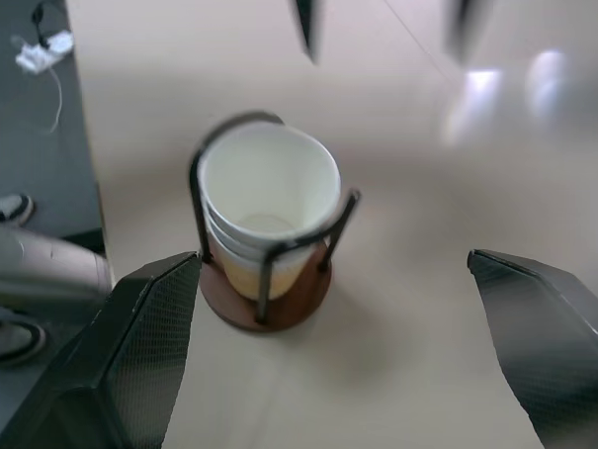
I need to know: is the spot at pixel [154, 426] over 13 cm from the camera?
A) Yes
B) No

B

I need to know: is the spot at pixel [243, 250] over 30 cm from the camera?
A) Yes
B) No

B

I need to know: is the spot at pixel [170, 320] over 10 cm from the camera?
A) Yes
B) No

B

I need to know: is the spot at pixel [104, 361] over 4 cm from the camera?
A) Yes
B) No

A

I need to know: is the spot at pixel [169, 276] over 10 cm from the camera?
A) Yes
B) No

B

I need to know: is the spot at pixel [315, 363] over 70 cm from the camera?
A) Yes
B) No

B

